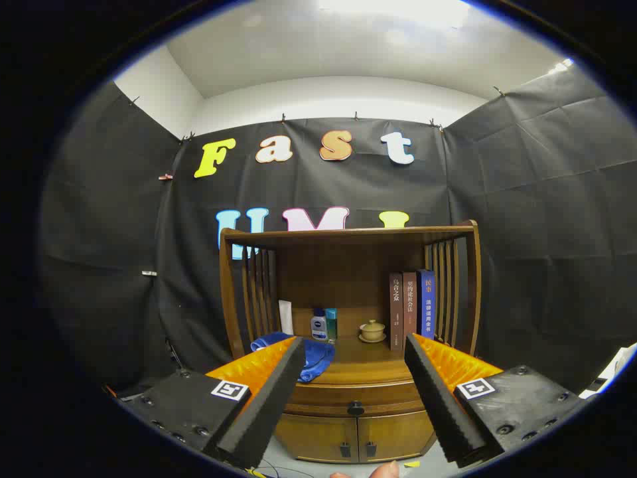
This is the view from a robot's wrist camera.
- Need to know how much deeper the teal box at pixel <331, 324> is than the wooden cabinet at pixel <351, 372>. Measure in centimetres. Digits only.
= 21.1
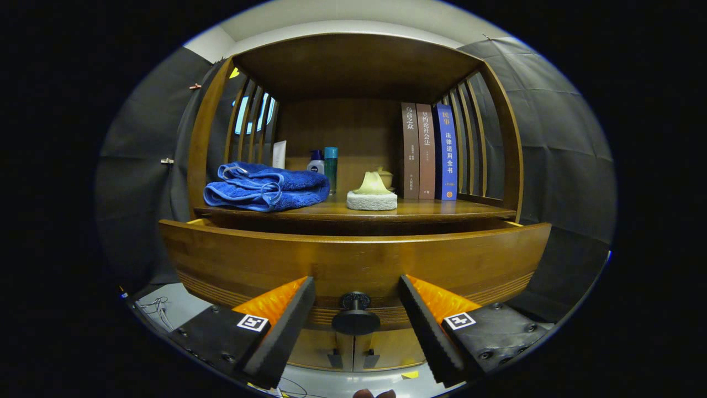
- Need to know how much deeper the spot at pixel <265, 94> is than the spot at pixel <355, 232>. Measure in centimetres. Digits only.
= 17.9
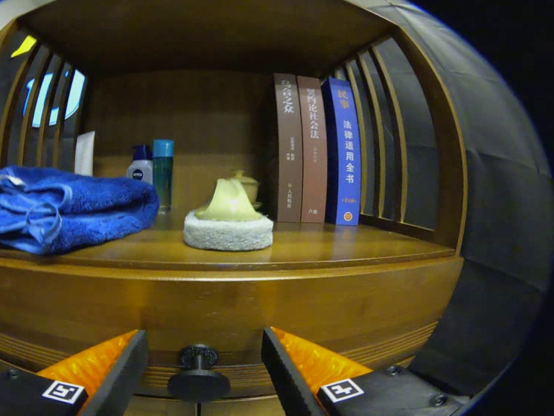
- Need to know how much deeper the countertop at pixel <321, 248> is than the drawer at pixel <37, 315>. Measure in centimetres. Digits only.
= 11.1
